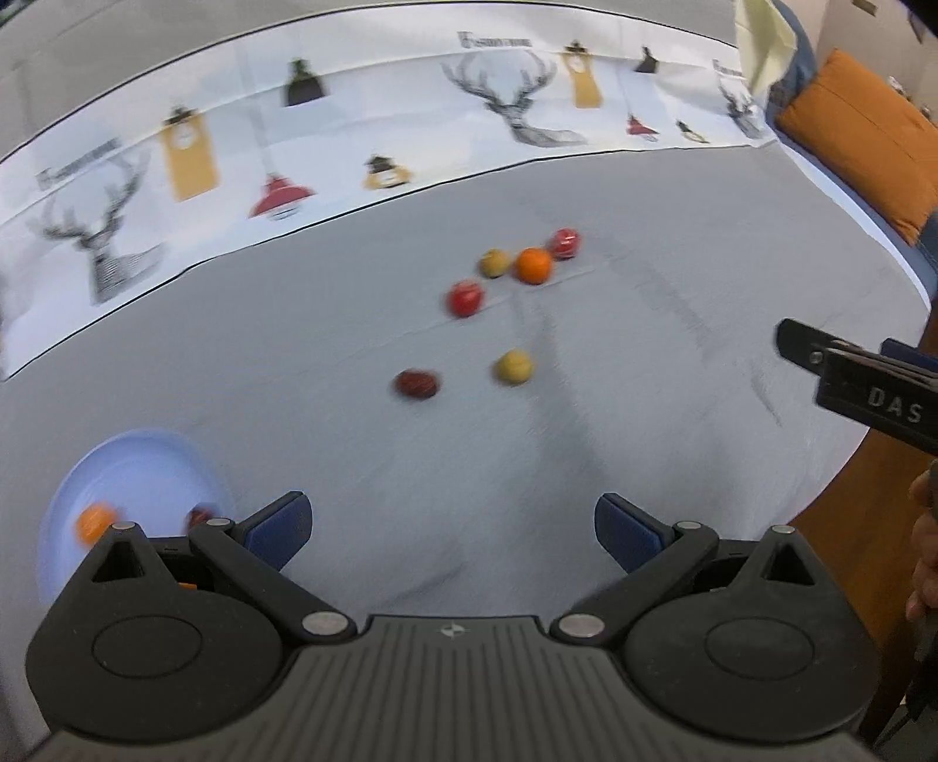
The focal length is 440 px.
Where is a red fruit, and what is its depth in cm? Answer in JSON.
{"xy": [464, 300], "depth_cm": 37.2}
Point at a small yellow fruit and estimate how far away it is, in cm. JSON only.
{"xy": [516, 366], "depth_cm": 33.3}
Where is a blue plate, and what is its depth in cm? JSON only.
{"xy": [151, 475], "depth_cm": 27.5}
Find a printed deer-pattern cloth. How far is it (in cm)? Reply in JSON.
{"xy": [268, 133], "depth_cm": 45.6}
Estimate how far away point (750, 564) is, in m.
0.069
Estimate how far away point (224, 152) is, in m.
0.440
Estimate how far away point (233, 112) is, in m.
0.420
